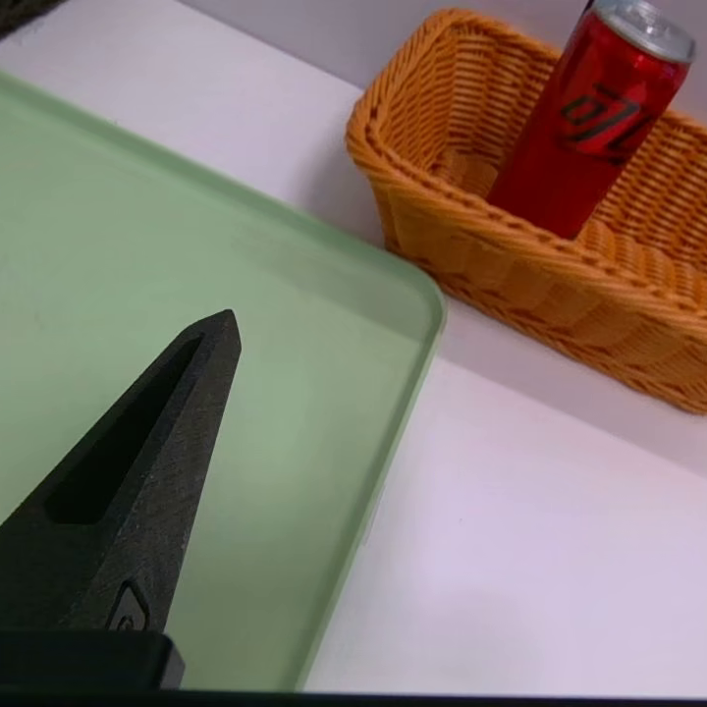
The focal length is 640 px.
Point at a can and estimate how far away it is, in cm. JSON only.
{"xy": [626, 60], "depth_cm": 27.5}
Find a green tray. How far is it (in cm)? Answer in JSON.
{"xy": [15, 244], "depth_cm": 30.3}
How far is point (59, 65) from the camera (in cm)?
39.1
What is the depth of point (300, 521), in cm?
26.8
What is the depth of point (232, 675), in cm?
22.7
